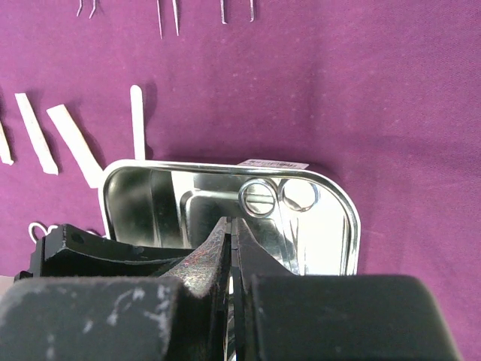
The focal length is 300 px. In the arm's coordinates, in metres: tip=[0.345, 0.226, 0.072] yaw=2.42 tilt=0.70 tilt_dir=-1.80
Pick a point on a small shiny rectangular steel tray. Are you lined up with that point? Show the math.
Small shiny rectangular steel tray: at (155, 203)
Where the gripper would land, going straight down: (263, 193)
Gap right in the image: about -0.088 m
Gap up in the image: about -0.019 m
Image right, in the arm's axes = (cos(yaw), sin(yaw)) = (cos(2.42), sin(2.42)) = (-0.751, 0.661)
Image up, in the arm's axes = (-sin(yaw), cos(yaw)) = (-0.661, -0.751)
Move = gap right * image right + gap up * image up = -0.088 * (-0.751, 0.661) + (-0.019) * (-0.661, -0.751) = (0.079, -0.044) m
Goal = tip + move = (0.345, 0.226) + (0.079, -0.044) = (0.424, 0.182) m
Length of the move = sqrt(0.079^2 + (-0.044)^2) = 0.090 m
Lined up (within 0.02 m)? 0.090 >= 0.02, so no
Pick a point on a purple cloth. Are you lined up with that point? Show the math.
Purple cloth: at (361, 88)
Where the gripper would land, going straight down: (263, 193)
Gap right in the image: about 0.054 m
Gap up in the image: about 0.067 m
Image right, in the arm's axes = (cos(yaw), sin(yaw)) = (cos(2.42), sin(2.42)) = (-0.751, 0.661)
Image up, in the arm's axes = (-sin(yaw), cos(yaw)) = (-0.661, -0.751)
Move = gap right * image right + gap up * image up = 0.054 * (-0.751, 0.661) + 0.067 * (-0.661, -0.751) = (-0.085, -0.015) m
Goal = tip + move = (0.345, 0.226) + (-0.085, -0.015) = (0.260, 0.211) m
Length of the move = sqrt((-0.085)^2 + (-0.015)^2) = 0.086 m
Lined up (within 0.02 m)? 0.086 >= 0.02, so no
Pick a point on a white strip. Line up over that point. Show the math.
White strip: at (35, 134)
Where the gripper would land, going straight down: (263, 193)
Gap right in the image: about -0.205 m
Gap up in the image: about 0.030 m
Image right, in the arm's axes = (cos(yaw), sin(yaw)) = (cos(2.42), sin(2.42)) = (-0.751, 0.661)
Image up, in the arm's axes = (-sin(yaw), cos(yaw)) = (-0.661, -0.751)
Move = gap right * image right + gap up * image up = -0.205 * (-0.751, 0.661) + 0.030 * (-0.661, -0.751) = (0.134, -0.158) m
Goal = tip + move = (0.345, 0.226) + (0.134, -0.158) = (0.479, 0.068) m
Length of the move = sqrt(0.134^2 + (-0.158)^2) = 0.207 m
Lined up to begin with (within 0.02 m)? 0.207 >= 0.02, so no
